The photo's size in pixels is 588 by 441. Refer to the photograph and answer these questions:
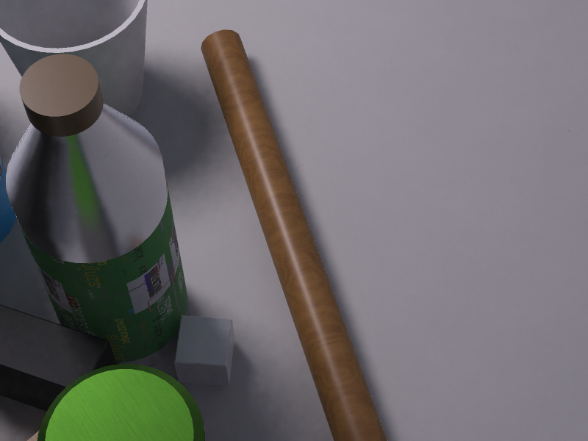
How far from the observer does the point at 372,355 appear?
0.593m

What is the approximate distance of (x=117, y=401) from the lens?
45.0cm

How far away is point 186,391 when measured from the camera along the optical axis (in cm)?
45.6

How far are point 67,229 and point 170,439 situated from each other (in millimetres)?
96

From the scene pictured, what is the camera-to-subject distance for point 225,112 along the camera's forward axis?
2.138 ft

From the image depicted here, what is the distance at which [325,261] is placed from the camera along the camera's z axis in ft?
2.039

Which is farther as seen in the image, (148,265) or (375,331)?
(375,331)

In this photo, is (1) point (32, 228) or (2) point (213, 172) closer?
(1) point (32, 228)

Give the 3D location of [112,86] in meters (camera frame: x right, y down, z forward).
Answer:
(-0.100, -0.074, 0.628)

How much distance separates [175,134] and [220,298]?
0.111 m

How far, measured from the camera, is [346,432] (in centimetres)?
54.7

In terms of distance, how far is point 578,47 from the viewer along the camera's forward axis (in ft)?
2.289

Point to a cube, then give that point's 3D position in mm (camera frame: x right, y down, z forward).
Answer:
[204, 350], at (-44, 65, 566)

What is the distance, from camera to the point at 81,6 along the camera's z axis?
0.667 meters

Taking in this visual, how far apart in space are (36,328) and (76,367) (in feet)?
0.097

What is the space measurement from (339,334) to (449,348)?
0.063m

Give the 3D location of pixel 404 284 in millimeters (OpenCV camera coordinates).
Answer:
(60, 35, 614)

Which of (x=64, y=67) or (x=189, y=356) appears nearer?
(x=64, y=67)
